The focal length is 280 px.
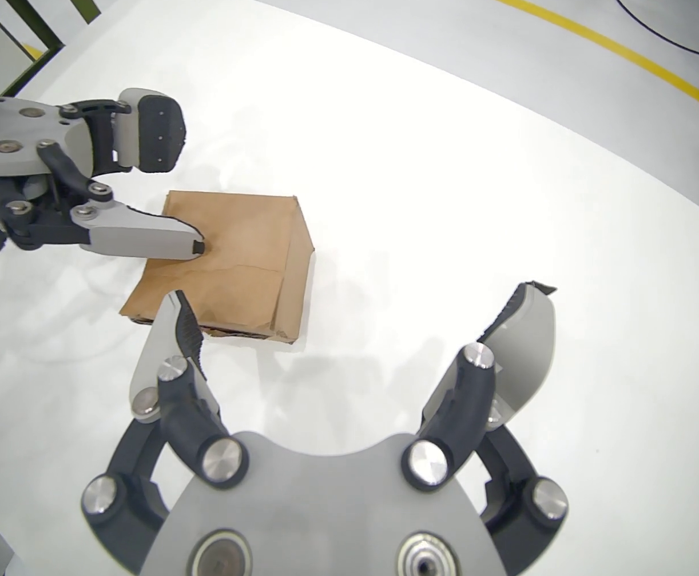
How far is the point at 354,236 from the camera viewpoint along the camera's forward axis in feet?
0.767

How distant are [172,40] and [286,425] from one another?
440 millimetres

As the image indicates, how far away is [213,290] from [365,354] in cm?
12.3

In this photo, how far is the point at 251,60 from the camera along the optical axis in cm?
27.3

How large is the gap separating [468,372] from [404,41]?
149.9cm

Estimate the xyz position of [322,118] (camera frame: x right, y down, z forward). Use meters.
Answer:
(-0.029, -0.168, 0.257)

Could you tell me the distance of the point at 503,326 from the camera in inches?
3.01

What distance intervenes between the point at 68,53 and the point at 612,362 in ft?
2.251

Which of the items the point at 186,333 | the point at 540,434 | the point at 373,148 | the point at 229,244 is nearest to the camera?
the point at 186,333

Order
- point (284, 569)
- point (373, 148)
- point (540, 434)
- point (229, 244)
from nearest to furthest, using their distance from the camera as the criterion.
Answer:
1. point (284, 569)
2. point (229, 244)
3. point (540, 434)
4. point (373, 148)

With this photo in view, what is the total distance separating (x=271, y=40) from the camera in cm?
27.8

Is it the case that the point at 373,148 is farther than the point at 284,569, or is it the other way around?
the point at 373,148

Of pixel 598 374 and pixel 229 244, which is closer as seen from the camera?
pixel 229 244

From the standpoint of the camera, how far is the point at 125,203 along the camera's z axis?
0.241m

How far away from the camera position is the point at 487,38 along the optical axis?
1.094m

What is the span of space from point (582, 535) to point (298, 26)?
54.0cm

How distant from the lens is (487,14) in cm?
113.2

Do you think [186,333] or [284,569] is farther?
[186,333]

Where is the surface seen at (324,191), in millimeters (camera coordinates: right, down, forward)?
(-26, -87, 242)

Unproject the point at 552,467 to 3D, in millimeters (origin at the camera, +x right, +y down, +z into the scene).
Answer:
(148, 131, 200)

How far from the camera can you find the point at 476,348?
0.079 meters

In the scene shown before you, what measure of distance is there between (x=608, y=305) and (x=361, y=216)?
21.9 centimetres

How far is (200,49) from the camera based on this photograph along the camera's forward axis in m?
0.278
